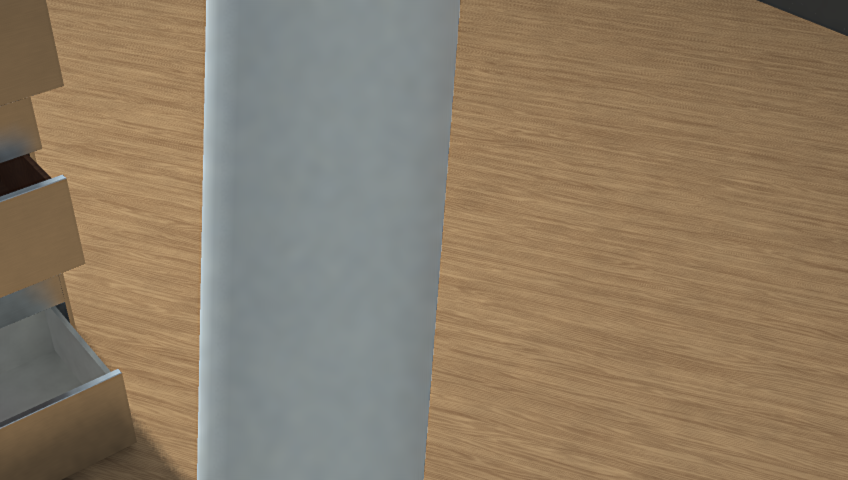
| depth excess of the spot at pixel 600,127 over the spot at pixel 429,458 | 2.7 feet |
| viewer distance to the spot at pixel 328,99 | 0.8 feet |
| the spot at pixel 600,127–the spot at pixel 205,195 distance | 7.8 feet |
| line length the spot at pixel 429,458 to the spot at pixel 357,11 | 5.2 feet |
